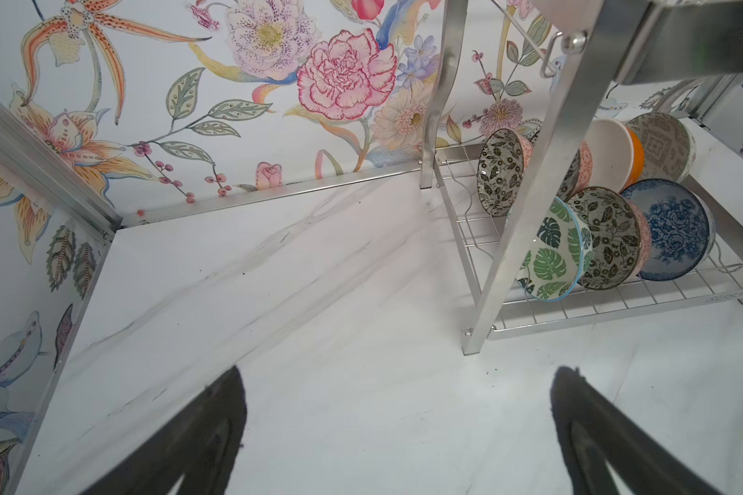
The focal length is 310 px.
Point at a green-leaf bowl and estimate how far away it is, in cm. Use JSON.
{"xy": [553, 257], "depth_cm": 37.8}
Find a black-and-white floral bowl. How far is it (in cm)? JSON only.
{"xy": [607, 237], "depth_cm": 36.1}
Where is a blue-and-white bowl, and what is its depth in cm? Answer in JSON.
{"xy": [672, 230], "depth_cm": 39.7}
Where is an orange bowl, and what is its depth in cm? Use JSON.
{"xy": [638, 155], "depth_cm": 40.6}
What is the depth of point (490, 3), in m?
0.466
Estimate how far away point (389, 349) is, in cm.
38.2
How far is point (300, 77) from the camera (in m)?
0.463
